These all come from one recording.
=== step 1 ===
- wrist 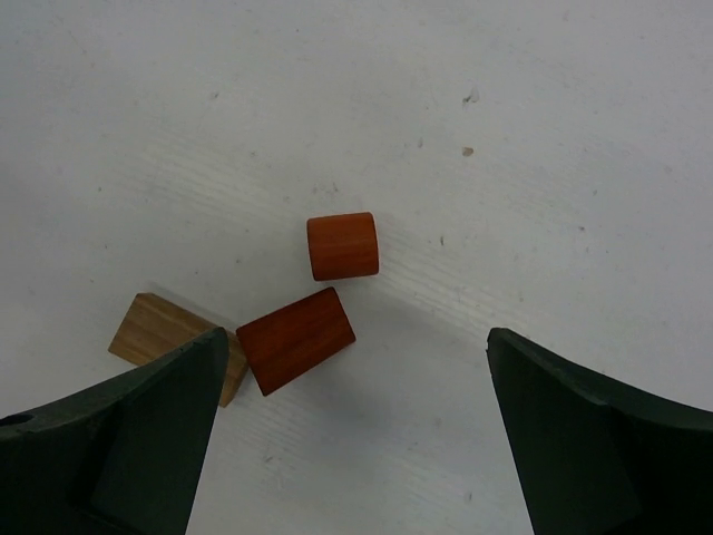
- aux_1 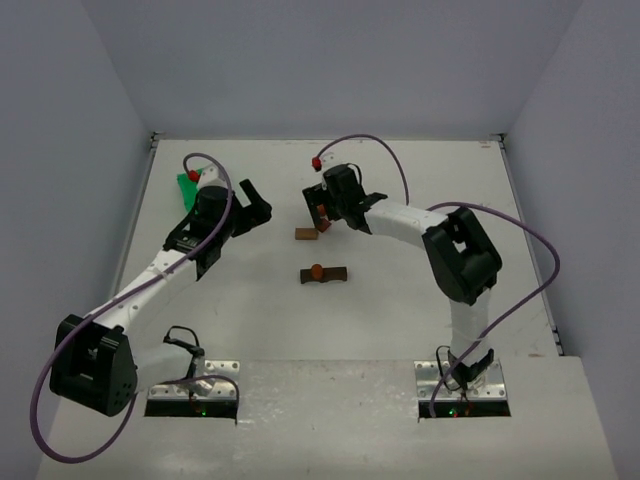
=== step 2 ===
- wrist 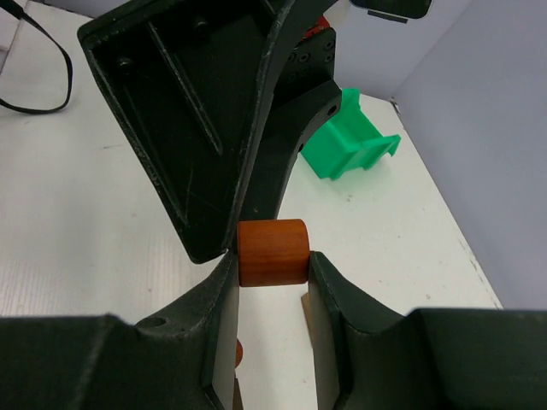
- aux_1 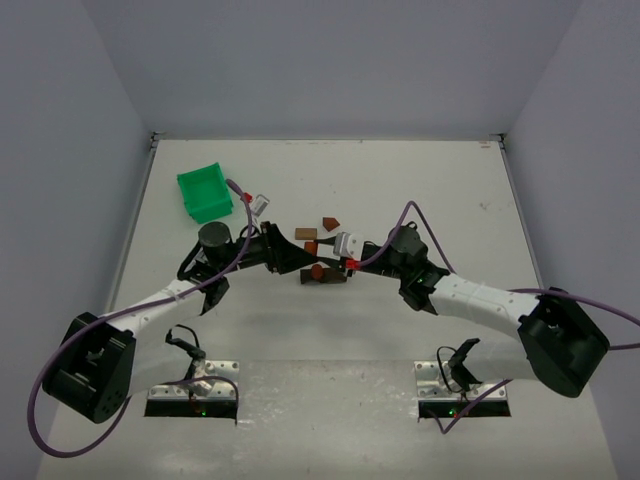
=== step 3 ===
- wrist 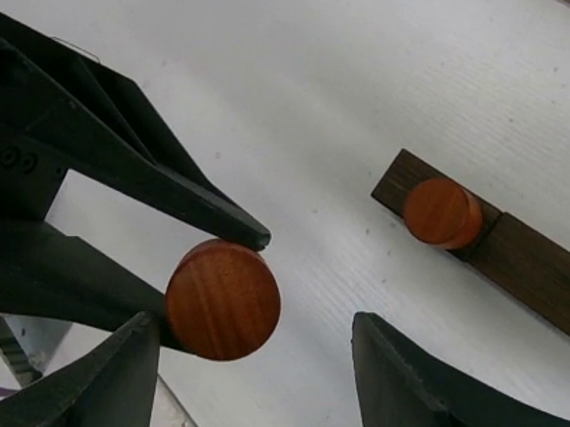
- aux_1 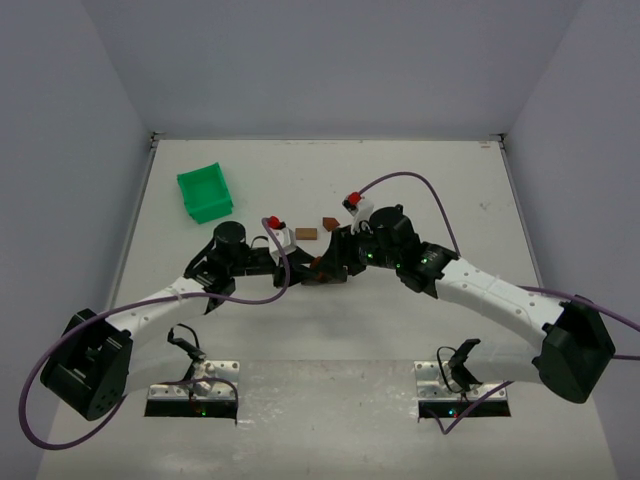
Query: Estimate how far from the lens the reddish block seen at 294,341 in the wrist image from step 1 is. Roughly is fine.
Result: 7 inches
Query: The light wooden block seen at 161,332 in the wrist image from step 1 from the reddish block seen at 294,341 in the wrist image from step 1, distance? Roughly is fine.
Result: 2 inches
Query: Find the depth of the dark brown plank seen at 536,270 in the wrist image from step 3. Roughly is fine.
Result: 9 inches
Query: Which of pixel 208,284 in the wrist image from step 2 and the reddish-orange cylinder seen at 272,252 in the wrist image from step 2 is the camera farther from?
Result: the reddish-orange cylinder seen at 272,252 in the wrist image from step 2
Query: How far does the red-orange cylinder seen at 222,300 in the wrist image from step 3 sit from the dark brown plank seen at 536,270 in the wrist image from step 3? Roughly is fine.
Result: 6 inches
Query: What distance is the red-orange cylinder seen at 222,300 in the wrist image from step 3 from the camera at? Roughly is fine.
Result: 5 inches
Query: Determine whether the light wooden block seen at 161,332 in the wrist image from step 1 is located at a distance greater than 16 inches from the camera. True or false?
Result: false
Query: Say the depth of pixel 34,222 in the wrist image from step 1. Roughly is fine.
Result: 8 inches
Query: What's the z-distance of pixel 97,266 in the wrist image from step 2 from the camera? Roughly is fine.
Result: 12 inches
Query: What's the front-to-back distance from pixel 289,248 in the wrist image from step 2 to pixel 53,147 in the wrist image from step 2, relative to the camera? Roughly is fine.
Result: 9 inches
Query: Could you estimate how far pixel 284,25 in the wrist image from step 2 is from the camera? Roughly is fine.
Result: 5 inches
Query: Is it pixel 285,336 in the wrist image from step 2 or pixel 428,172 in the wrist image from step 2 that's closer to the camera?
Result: pixel 285,336 in the wrist image from step 2
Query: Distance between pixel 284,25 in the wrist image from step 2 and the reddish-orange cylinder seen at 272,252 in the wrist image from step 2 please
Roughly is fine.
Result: 3 inches
